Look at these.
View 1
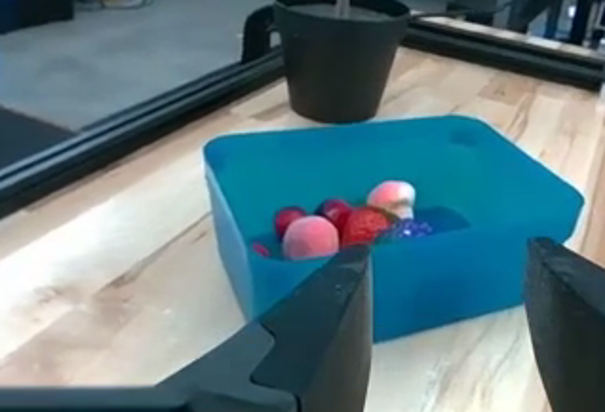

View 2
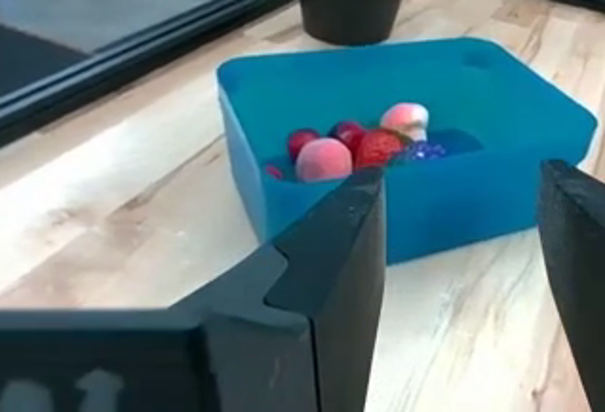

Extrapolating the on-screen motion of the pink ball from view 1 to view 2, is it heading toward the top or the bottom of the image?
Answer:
The top.
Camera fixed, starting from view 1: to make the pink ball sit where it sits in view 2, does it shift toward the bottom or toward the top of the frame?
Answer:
Toward the top.
